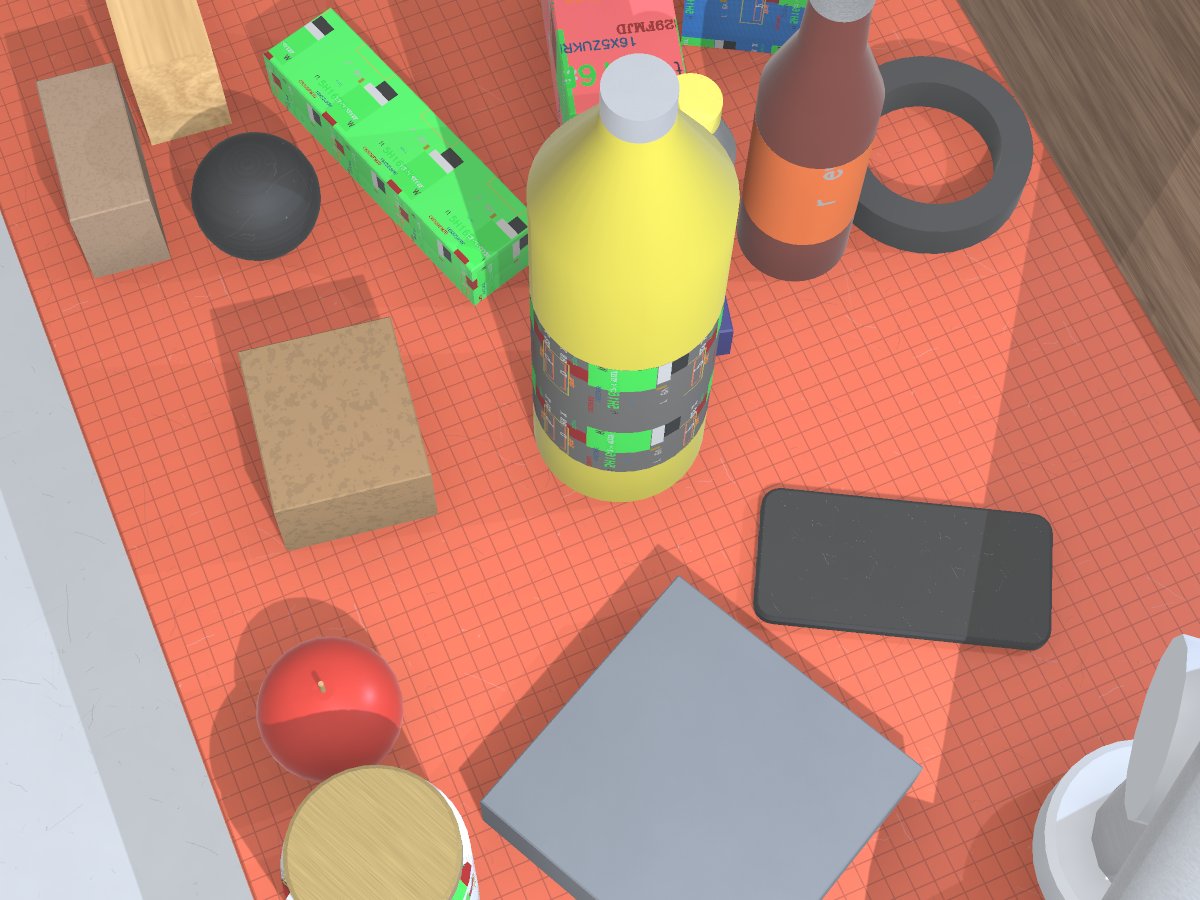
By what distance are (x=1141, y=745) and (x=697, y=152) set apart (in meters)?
0.296

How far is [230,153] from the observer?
1044 millimetres

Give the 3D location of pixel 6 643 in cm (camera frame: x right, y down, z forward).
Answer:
(-53.0, 17.3, 183.5)

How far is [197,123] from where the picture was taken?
111.5cm

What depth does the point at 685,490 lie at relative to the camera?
41.13 inches

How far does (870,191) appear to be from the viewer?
108.8 cm

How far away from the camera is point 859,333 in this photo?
108.2cm

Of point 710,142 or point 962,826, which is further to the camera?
point 962,826

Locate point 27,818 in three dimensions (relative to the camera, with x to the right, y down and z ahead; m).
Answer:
(-0.494, 0.318, 1.773)

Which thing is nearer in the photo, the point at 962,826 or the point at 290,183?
the point at 962,826

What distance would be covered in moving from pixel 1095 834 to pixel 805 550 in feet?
0.646

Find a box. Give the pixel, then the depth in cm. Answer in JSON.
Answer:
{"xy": [338, 433], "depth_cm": 99.5}

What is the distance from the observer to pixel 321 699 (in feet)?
3.061

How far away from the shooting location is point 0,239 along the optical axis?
1996mm

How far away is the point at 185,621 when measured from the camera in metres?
1.013

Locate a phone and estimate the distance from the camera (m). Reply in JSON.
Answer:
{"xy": [904, 569], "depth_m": 1.021}

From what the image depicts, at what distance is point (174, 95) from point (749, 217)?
31.0 centimetres

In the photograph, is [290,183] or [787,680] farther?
[290,183]

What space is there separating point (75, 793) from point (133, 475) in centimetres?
82.2
